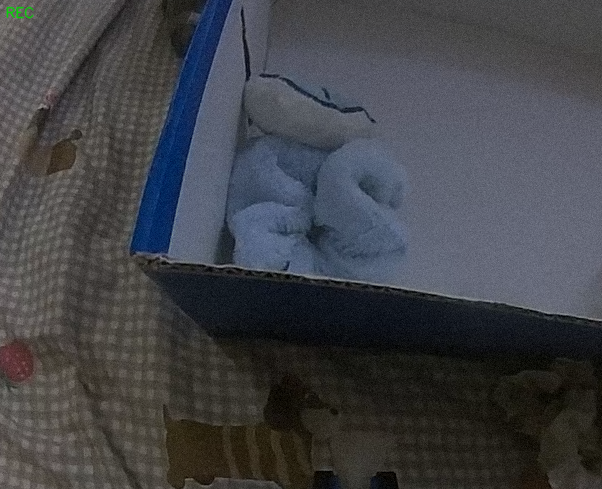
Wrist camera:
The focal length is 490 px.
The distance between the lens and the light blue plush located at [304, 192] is 8.1 inches.
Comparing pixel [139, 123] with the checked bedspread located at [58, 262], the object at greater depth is pixel [139, 123].
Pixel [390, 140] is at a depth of 10.1 inches.
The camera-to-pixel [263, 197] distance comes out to 8.0 inches.
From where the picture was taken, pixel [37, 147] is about 10.5 inches away.
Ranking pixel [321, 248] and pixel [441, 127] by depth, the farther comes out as pixel [441, 127].
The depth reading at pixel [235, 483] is 6.7 inches.
